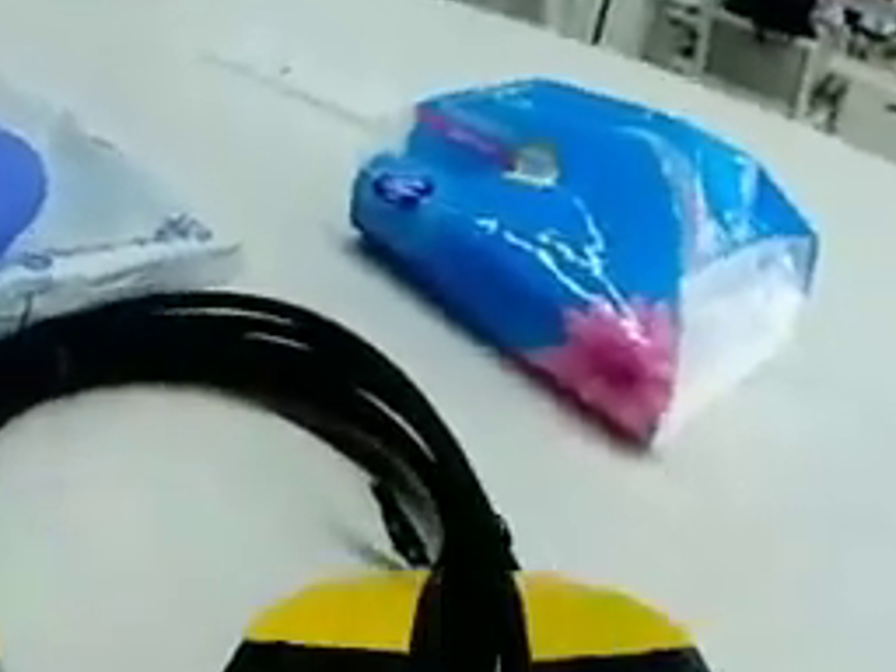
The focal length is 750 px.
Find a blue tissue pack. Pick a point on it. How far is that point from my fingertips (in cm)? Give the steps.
Where the fingertips would meet: at (515, 551), depth ≈ 12.8 cm
Blue tissue pack: at (586, 232), depth ≈ 21.7 cm
Ahead = object depth − fingertip depth = 21.7 − 12.8 = 8.9 cm
Right of the fingertips ≈ 2.7 cm
Down from the fingertips ≈ -5.9 cm
Total distance = √(ahead² + right² + down²) = √(8.9² + 2.7² + (-5.9)²) = 11.0 cm
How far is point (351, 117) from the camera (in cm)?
40.9
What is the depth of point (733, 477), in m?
0.192
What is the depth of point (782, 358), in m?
0.264
